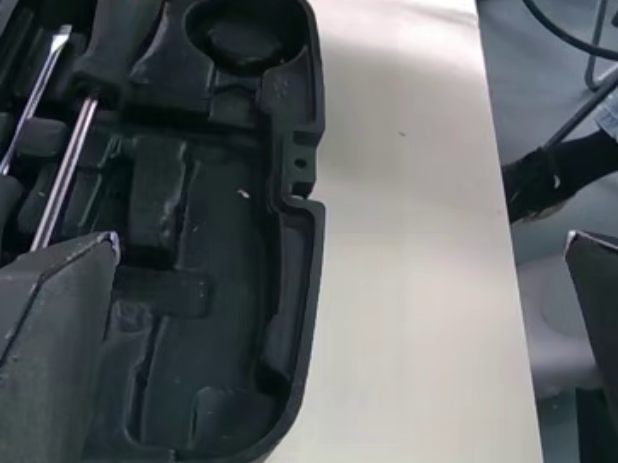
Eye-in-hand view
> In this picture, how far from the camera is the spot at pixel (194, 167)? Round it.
It's 27 cm away.
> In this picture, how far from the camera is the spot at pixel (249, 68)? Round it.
It's 31 cm away.
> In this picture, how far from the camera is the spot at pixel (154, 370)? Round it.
It's 22 cm away.
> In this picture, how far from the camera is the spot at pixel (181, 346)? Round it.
It's 23 cm away.
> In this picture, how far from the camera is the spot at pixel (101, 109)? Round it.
It's 26 cm away.
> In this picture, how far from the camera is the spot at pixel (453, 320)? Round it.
It's 26 cm away.
